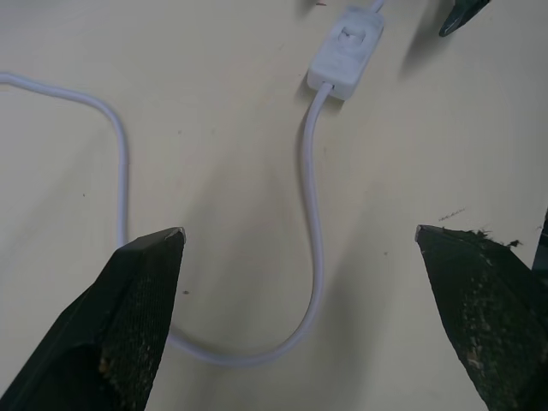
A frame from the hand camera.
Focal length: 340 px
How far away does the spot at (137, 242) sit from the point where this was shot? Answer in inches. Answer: about 3.2 inches
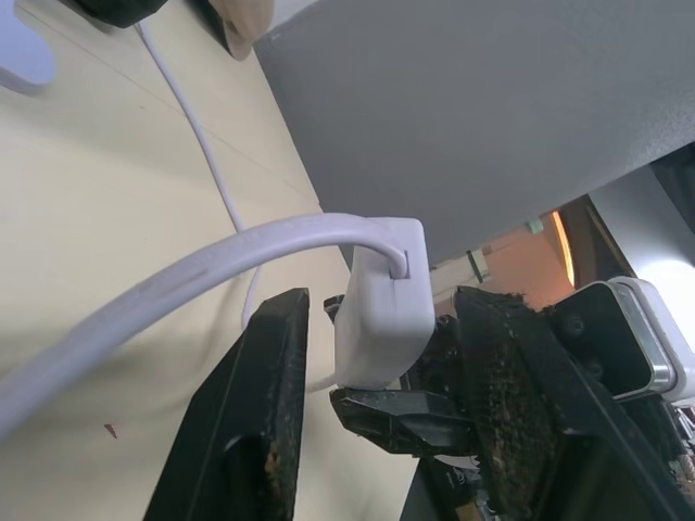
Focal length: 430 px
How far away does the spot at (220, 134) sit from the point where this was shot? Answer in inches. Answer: about 16.5 inches
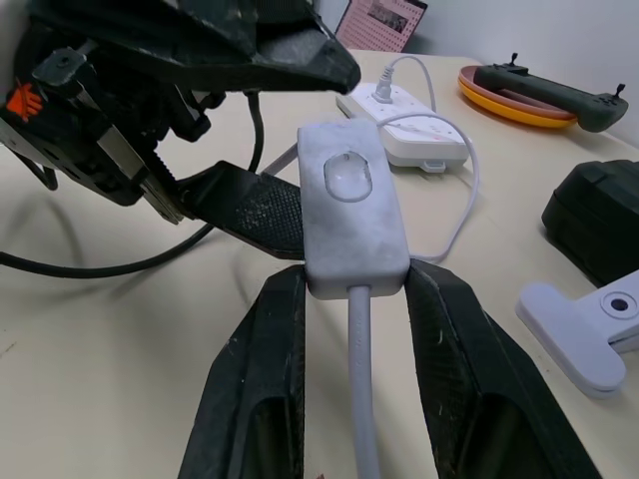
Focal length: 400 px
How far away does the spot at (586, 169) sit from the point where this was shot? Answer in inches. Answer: about 12.1 inches
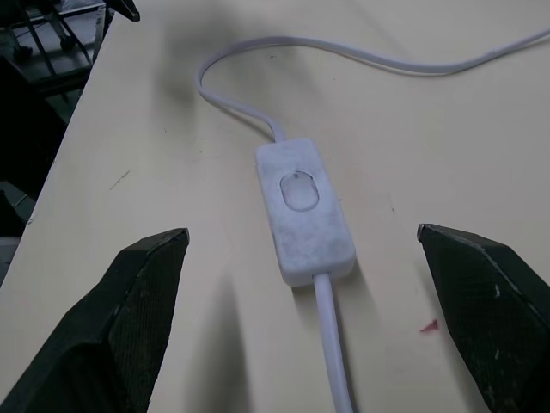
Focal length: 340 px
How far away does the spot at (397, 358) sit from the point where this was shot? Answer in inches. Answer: about 4.3 inches
